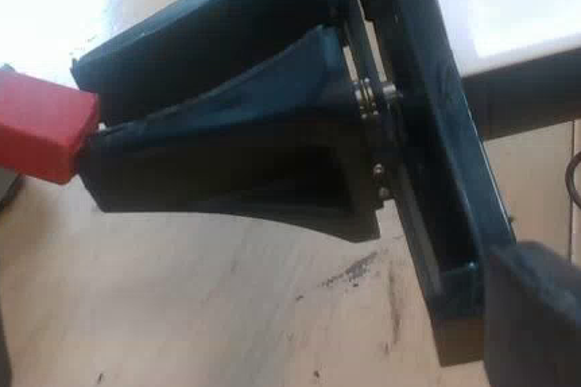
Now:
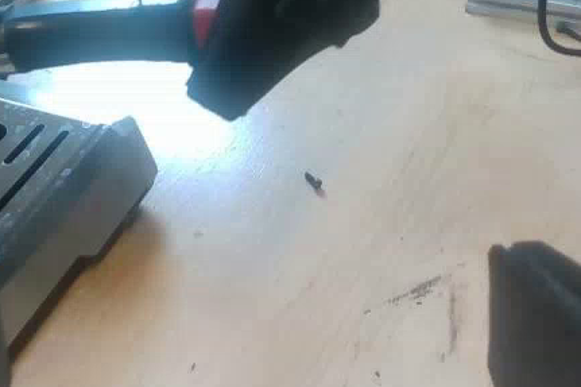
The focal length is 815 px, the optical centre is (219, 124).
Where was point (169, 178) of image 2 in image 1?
hidden
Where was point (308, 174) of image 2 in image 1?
hidden
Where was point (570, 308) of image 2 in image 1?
on the gripper
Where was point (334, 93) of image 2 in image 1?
hidden
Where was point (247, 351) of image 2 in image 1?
[164, 354]
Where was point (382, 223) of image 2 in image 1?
hidden
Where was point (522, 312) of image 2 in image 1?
on the gripper
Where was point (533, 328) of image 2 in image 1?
on the gripper
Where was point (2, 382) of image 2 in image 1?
on the gripper
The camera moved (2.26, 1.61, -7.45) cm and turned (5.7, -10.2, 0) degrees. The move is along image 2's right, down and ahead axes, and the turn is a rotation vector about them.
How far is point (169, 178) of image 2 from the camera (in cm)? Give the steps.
In image 1: hidden, so can't triangulate
Depth ≈ 49.1 cm
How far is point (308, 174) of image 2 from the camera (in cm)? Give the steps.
In image 1: hidden, so can't triangulate
Depth ≈ 48.6 cm
